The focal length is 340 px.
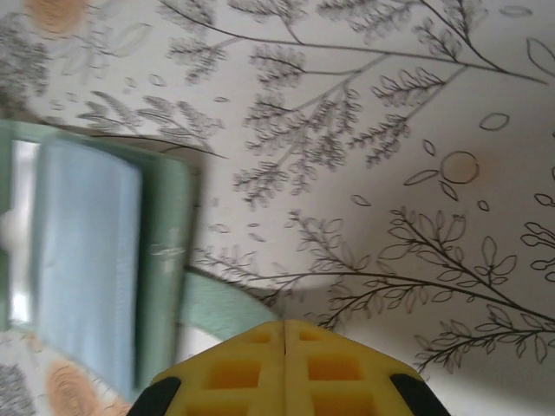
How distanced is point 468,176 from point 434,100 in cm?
2.2

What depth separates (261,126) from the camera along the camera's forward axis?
4.39 inches

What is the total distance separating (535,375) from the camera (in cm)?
8.9

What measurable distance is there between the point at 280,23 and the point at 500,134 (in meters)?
0.071

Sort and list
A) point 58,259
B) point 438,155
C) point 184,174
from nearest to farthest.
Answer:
point 438,155
point 184,174
point 58,259

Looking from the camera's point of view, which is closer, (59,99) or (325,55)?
(325,55)

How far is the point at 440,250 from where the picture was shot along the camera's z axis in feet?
0.310

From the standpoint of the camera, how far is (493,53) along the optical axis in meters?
0.084

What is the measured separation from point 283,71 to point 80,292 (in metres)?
0.121

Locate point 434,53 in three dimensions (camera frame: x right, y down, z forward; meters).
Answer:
(0.041, -0.041, 0.089)

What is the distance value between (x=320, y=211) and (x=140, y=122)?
0.079 meters

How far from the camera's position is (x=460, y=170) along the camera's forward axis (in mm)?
90

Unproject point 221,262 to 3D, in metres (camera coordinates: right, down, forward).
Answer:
(-0.021, 0.020, 0.124)

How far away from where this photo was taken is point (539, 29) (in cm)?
8.0

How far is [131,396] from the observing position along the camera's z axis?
0.136 m

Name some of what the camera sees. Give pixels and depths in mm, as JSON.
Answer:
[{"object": "green strip", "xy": [226, 313], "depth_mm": 125}]

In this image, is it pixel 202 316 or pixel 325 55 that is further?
pixel 202 316

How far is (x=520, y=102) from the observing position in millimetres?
83
